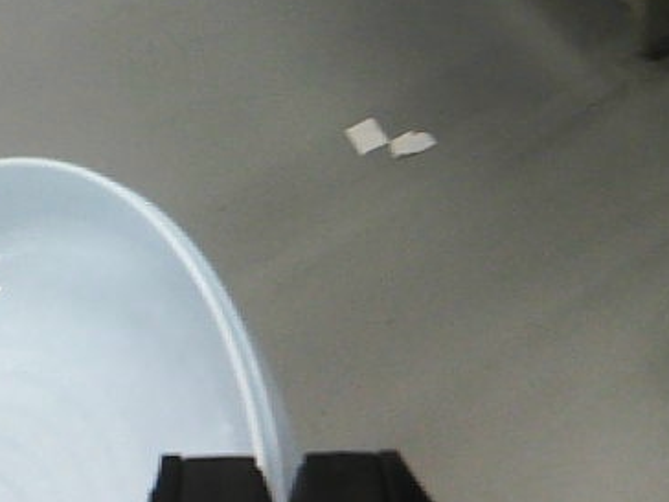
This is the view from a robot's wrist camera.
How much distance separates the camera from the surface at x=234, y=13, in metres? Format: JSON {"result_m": 1.74}
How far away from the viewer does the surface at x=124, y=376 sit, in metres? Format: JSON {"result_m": 0.19}
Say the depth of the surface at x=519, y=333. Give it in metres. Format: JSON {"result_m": 1.23}
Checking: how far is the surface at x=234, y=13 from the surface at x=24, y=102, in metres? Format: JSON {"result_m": 0.43}
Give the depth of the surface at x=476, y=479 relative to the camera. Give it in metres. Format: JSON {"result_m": 1.13}
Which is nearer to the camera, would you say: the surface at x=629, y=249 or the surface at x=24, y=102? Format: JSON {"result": "surface at x=629, y=249"}
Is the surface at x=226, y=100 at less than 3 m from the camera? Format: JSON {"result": true}
